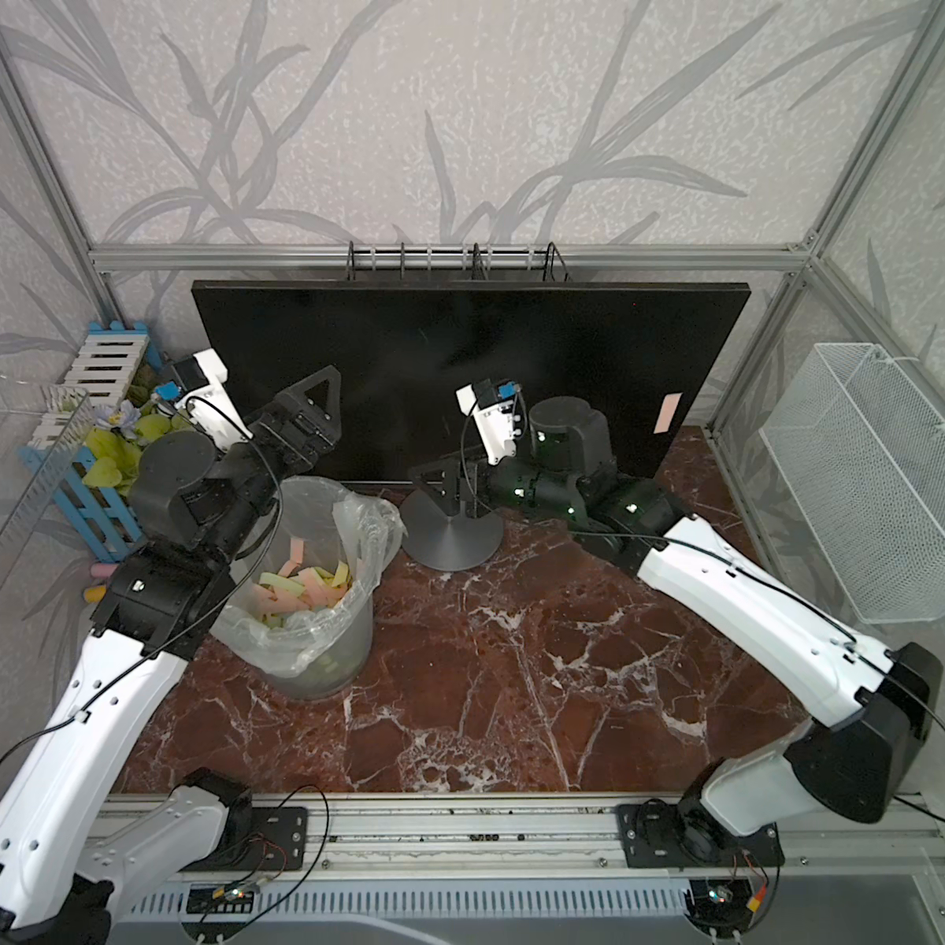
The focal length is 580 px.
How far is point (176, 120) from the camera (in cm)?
82.4
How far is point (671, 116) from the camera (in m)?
0.829
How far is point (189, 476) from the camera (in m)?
0.424
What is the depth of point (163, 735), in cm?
83.9
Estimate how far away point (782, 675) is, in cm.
45.9
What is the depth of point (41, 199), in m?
0.867
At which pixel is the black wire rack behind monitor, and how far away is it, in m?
(484, 261), 0.945 m
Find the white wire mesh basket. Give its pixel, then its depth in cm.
(913, 525), 63.9 cm
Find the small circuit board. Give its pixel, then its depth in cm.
(221, 899), 71.3 cm
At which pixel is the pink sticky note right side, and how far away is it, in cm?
(663, 424), 79.1 cm
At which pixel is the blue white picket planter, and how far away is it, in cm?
(103, 370), 93.8 cm
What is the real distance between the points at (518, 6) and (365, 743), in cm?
100.1
